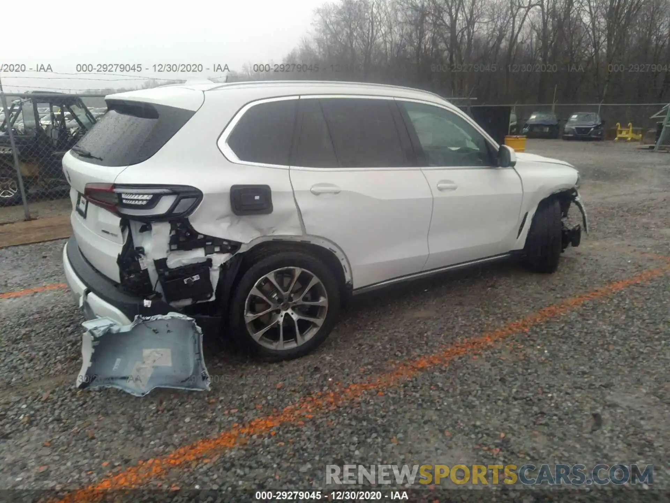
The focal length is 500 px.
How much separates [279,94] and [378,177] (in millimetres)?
888

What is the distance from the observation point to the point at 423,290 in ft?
15.3

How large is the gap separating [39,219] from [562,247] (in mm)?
7423

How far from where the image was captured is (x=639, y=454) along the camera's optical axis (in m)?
2.53

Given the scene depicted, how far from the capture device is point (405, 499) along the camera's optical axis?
232 centimetres

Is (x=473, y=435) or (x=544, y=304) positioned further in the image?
(x=544, y=304)

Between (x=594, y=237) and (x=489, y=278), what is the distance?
7.95 ft

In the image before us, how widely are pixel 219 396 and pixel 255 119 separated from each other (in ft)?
5.71

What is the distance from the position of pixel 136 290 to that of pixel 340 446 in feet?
4.80

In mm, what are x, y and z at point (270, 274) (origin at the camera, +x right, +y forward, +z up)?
(-407, 3176, -142)

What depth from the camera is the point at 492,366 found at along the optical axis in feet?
11.0

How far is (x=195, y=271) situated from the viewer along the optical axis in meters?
2.96

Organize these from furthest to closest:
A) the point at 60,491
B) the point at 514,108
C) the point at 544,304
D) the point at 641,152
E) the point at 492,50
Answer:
the point at 492,50
the point at 514,108
the point at 641,152
the point at 544,304
the point at 60,491

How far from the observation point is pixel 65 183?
8.88 meters

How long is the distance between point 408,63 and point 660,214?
118 ft

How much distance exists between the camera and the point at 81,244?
11.1 feet

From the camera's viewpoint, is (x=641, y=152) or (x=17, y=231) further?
(x=641, y=152)

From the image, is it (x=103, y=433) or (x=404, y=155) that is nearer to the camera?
(x=103, y=433)

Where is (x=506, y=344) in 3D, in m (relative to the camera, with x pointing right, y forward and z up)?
(1.25, 3.64, -0.67)

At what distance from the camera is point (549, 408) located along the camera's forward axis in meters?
2.89

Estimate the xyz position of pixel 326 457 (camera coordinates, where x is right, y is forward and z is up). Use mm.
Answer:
(-45, 2557, -1047)

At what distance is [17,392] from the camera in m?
3.11

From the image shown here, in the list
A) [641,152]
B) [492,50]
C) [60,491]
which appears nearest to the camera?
[60,491]
